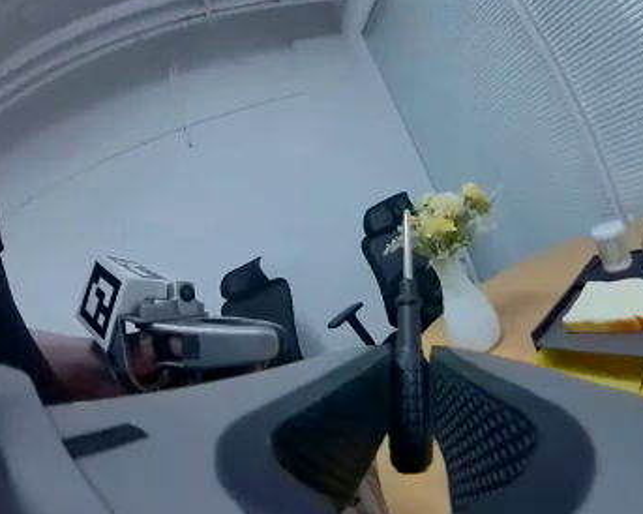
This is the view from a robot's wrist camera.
Check whether the camera can see a black-handled screwdriver.
Answer: Yes
distance from camera to point (370, 96)? A rough figure will do.
Answer: 194 cm
